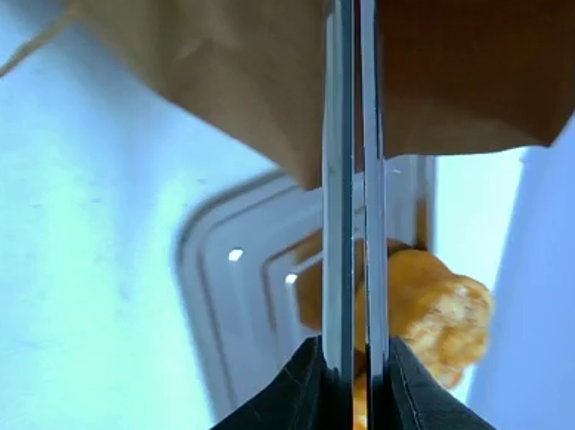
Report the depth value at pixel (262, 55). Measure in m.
0.271 m
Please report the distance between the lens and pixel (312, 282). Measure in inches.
18.4 in
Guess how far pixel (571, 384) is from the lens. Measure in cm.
65.6 cm
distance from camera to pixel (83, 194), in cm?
32.3 cm
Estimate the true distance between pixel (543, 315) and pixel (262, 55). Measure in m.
0.550 m
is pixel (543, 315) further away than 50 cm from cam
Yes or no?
yes
